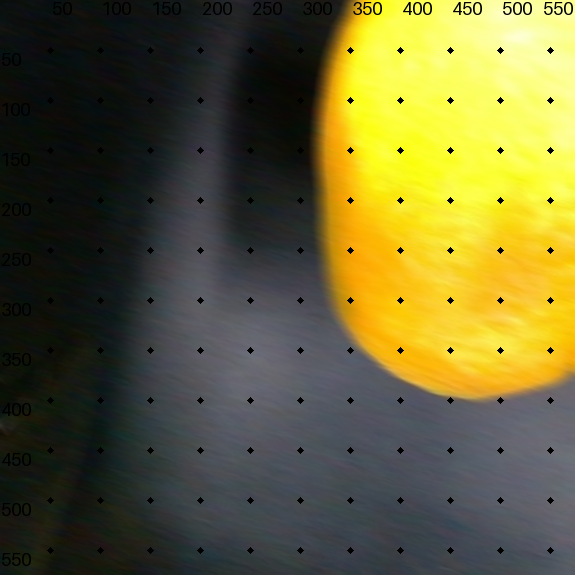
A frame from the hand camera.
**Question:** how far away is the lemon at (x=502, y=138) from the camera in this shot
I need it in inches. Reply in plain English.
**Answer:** Looks like 3.1 inches.

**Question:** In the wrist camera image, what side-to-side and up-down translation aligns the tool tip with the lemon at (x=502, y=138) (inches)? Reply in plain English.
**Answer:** That's 0.8 inches to the right and 1.5 inches up.

